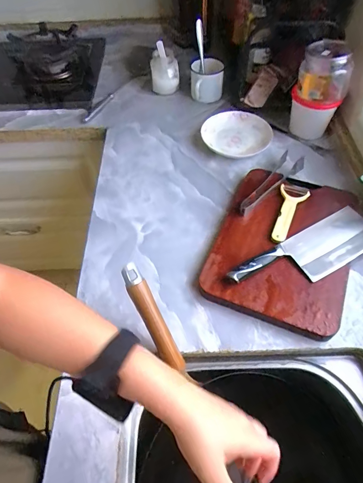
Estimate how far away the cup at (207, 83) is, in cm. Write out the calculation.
Opposite edges: (207, 57), (207, 103)
Physical span ≈ 13.1 cm
Apparent span = 103 - 57 = 46 px
Focal length ≈ 330 px
Depth = focal length · physical span / apparent span = 330 · 13.1 / 46 = 94.0 cm
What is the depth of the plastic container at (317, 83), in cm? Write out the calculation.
Opposite edges: (336, 40), (303, 140)
Physical span ≈ 24.7 cm
Apparent span = √((336 - 303)² + (140 - 40)²) = 105 px
Depth = focal length · physical span / apparent span = 330 · 24.7 / 105 = 77.6 cm
